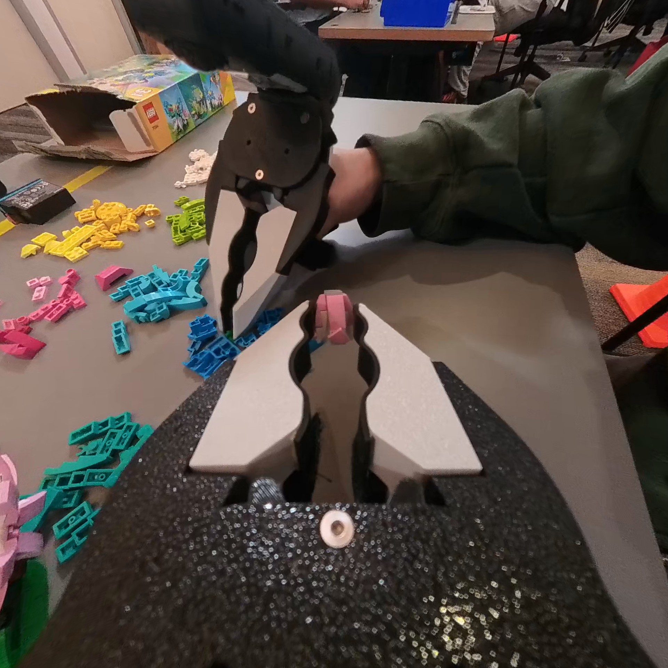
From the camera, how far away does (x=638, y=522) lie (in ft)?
0.466

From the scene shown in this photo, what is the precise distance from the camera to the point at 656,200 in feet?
0.663

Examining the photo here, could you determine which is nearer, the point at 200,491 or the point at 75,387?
the point at 200,491

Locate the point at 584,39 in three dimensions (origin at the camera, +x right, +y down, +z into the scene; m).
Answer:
(1.971, -2.315, 2.197)

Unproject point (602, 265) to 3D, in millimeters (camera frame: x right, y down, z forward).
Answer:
(1181, -301, 1233)

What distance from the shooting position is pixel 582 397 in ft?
0.594

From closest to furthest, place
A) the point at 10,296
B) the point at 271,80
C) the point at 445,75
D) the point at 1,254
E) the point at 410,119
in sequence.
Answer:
the point at 271,80
the point at 10,296
the point at 1,254
the point at 410,119
the point at 445,75

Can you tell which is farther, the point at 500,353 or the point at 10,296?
the point at 10,296

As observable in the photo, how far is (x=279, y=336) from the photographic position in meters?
0.106

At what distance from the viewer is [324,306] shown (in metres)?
0.138

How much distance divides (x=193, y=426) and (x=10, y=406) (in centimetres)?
21.7

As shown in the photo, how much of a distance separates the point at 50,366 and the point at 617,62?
477.9 centimetres

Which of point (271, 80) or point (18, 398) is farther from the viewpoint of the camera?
point (18, 398)

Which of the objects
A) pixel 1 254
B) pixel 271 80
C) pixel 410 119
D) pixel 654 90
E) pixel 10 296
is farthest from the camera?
pixel 410 119

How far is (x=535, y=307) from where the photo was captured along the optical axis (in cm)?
22.7

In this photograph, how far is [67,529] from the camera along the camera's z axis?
0.143m

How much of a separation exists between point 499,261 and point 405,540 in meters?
0.275

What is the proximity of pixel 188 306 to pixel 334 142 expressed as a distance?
16.5 centimetres

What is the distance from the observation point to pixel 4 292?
253 mm

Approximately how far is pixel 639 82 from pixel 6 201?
0.572 meters

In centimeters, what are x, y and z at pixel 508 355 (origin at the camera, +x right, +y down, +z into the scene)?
(12.5, 1.5, 20.1)

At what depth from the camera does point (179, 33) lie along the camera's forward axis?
0.346ft

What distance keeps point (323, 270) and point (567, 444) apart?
21.5 centimetres
